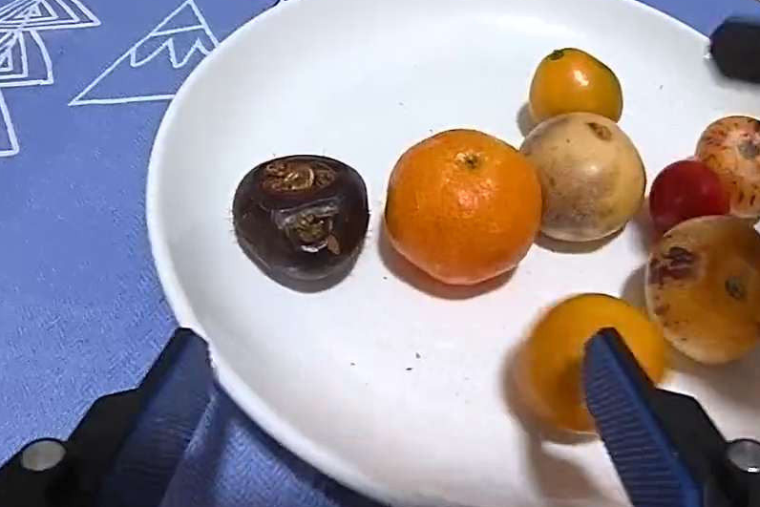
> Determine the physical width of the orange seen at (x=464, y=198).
4.5 centimeters
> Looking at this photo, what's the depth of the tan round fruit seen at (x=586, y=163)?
17.8 centimeters
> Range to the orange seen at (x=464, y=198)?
16.2 centimeters
